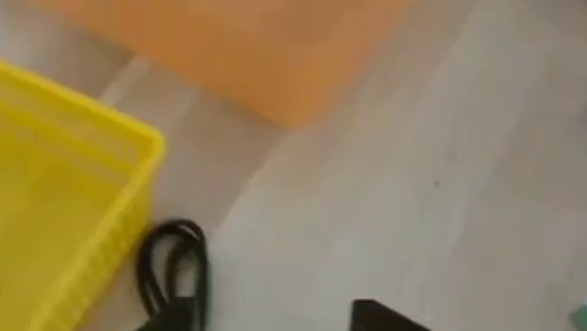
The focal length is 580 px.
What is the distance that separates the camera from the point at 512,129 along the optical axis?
0.964ft

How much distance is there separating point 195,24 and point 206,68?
2.9 cm

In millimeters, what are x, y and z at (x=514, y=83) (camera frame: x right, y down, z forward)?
(107, -39, 309)

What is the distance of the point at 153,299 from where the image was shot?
235mm

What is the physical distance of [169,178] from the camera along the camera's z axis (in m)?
0.27

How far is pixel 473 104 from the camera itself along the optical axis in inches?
11.83

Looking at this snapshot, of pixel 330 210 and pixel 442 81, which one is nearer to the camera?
pixel 330 210

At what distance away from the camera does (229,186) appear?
0.877 ft

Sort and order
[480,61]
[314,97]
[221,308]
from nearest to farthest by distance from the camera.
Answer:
1. [221,308]
2. [314,97]
3. [480,61]

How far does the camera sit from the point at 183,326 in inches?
3.39

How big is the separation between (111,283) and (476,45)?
219 mm

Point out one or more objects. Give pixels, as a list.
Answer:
- black cord (174, 262)

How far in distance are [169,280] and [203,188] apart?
4.7 centimetres

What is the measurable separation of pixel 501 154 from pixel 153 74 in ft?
0.57

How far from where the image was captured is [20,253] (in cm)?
24.1

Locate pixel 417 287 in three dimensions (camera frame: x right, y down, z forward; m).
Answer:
(0.051, 0.051, 0.248)

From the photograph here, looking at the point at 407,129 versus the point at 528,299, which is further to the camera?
the point at 407,129

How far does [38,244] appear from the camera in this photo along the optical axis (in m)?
0.24
